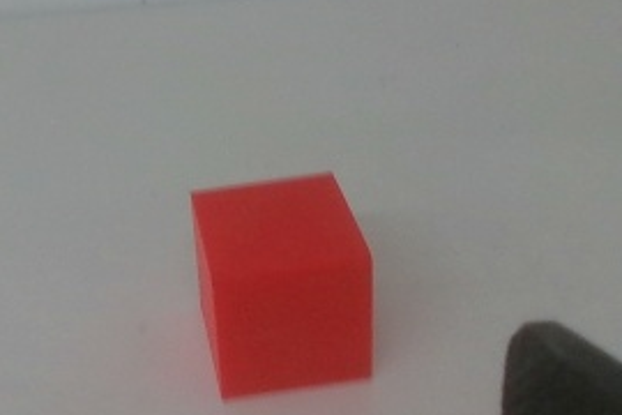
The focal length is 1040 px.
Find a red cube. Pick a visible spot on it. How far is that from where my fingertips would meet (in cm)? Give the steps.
Where the fingertips would meet: at (205, 401), depth: about 11.9 cm
Red cube: at (282, 284), depth: about 32.4 cm
Ahead = object depth - fingertip depth = 32.4 - 11.9 = 20.5 cm
Right of the fingertips: about 3.0 cm
Down from the fingertips: about 1.3 cm
Distance = sqrt(ahead^2 + right^2 + down^2) = sqrt(20.5^2 + 3.0^2 + 1.3^2) = 20.8 cm
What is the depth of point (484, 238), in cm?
41.1
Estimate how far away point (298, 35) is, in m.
0.598
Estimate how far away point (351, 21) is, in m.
0.606
